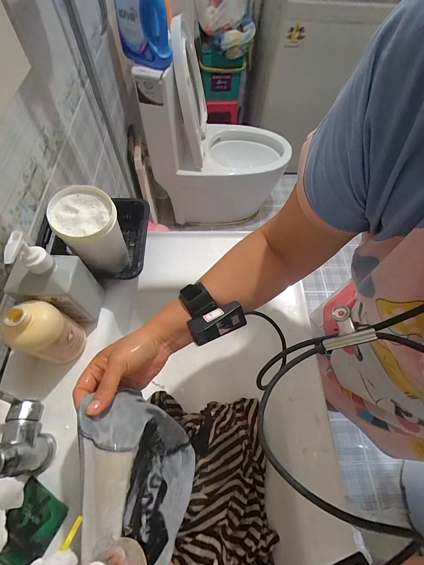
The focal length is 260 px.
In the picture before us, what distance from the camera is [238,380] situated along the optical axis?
1.809 ft

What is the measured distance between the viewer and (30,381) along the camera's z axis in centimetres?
40.8

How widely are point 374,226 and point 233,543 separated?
48.6cm

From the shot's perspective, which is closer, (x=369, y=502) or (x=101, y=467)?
(x=101, y=467)

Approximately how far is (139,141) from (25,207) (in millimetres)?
883

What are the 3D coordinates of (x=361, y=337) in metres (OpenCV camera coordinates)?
(0.117, 0.043, 0.203)

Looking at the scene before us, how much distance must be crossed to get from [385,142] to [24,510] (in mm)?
559

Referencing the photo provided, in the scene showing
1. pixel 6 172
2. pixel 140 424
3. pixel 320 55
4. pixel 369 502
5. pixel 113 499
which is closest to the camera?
pixel 113 499

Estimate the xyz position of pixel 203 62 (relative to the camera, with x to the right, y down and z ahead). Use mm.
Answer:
(-40, -1037, 1220)

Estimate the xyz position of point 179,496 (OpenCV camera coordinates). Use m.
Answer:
(-0.045, 0.296, 0.359)

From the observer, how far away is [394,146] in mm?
184

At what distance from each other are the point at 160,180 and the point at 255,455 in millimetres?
1145

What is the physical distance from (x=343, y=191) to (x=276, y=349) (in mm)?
395

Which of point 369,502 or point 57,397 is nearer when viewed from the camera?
point 57,397

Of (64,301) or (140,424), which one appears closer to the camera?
(140,424)

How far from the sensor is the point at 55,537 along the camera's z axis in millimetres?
331

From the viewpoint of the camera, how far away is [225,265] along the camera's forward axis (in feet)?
1.19

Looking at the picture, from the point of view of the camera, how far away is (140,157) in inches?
42.17

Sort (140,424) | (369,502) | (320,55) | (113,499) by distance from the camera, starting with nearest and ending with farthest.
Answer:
(113,499), (140,424), (369,502), (320,55)

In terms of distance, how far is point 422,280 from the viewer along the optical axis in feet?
0.75

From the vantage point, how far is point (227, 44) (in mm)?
1168

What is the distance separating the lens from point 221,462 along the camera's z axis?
0.43 m

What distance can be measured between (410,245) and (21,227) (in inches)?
21.25
